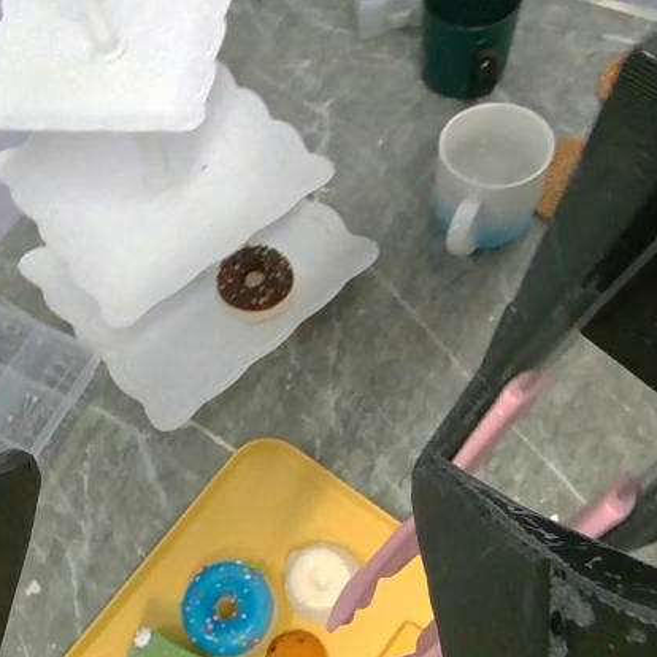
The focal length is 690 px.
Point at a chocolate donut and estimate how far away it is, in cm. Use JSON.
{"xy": [253, 268], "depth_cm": 60.0}
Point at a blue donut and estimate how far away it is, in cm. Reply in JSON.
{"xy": [229, 594], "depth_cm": 49.0}
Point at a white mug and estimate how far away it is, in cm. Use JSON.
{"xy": [495, 142], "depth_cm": 56.8}
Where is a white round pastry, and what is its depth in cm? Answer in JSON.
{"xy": [322, 565], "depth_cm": 48.3}
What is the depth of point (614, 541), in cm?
16.8
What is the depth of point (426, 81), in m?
0.686
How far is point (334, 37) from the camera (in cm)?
74.2
